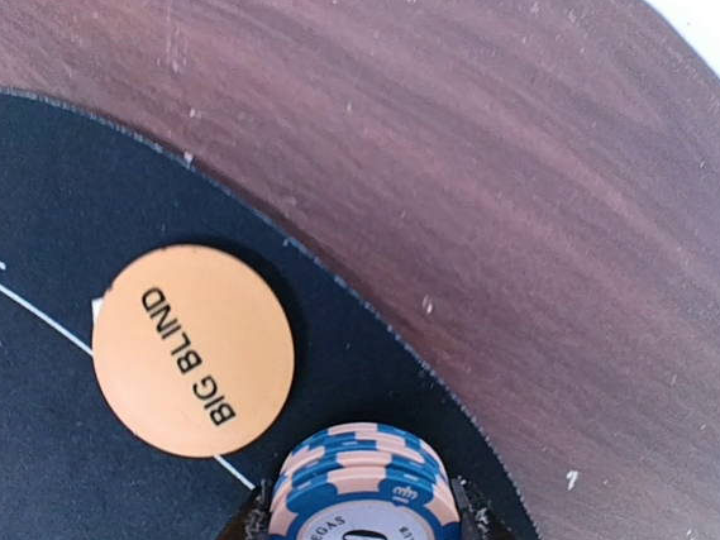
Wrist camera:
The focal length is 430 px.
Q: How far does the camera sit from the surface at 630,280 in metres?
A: 0.109
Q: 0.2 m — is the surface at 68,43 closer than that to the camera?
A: Yes.
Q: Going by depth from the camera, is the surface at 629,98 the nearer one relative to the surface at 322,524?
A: No.
